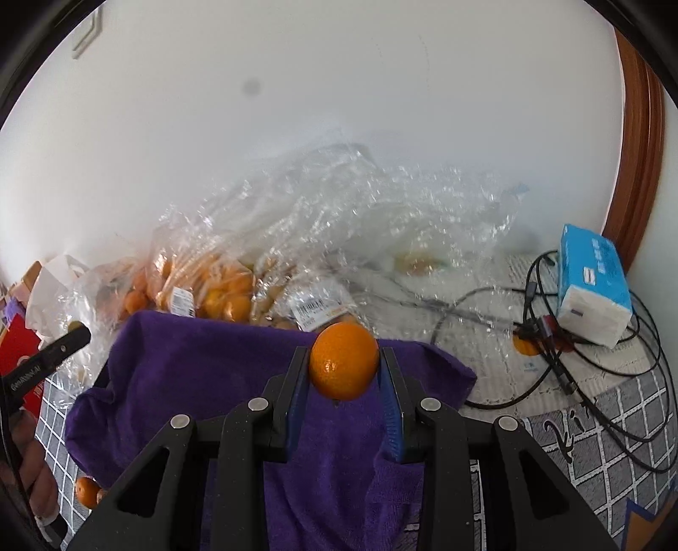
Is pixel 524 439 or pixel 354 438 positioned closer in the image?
pixel 524 439

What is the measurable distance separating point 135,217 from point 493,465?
1.643ft

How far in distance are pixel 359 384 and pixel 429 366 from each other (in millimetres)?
102

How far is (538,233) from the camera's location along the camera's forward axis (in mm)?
282

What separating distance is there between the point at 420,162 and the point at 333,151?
0.092m

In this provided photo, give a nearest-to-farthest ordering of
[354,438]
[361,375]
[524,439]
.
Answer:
[524,439], [361,375], [354,438]

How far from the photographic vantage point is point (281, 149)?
0.251m

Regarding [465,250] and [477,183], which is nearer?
[477,183]

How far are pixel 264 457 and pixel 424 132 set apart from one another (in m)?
0.292

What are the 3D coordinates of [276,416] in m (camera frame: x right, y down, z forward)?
(-0.021, 0.040, 0.072)

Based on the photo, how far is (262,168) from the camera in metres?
0.256

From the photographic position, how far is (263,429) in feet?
0.226

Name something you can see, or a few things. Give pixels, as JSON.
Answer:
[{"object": "tissue pack", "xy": [593, 288]}]

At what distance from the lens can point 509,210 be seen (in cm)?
20.5

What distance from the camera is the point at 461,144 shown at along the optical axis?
232 mm

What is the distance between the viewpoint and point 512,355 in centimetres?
19.7

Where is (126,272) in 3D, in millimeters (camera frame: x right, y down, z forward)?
(-343, -24, 305)

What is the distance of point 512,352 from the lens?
20.0 centimetres
